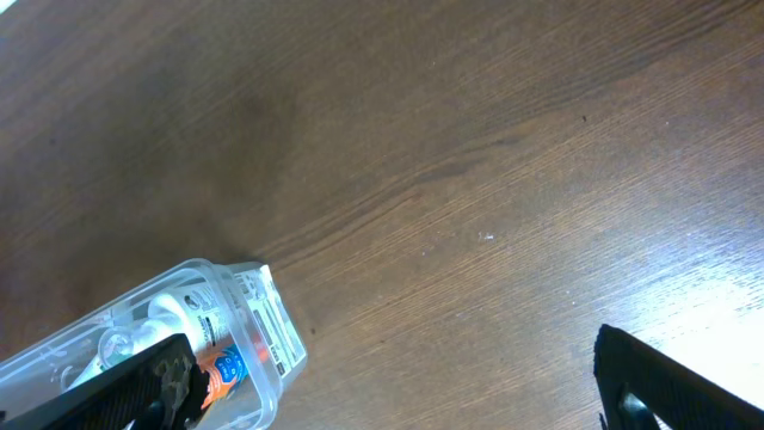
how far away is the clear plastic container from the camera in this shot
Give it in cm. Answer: roughly 30.5 cm
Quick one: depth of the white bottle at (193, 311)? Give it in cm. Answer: roughly 29.0 cm
